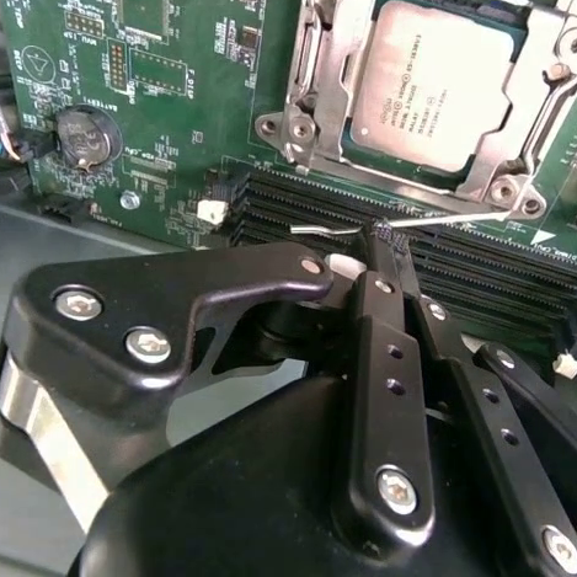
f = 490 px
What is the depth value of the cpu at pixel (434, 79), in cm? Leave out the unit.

14.1

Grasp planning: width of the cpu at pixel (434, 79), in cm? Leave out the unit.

4.4

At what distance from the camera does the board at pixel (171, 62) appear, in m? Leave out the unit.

0.160

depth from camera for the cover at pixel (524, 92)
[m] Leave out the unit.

0.140

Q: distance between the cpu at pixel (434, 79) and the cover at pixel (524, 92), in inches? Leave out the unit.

1.0

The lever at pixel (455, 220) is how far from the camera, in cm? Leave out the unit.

17.5

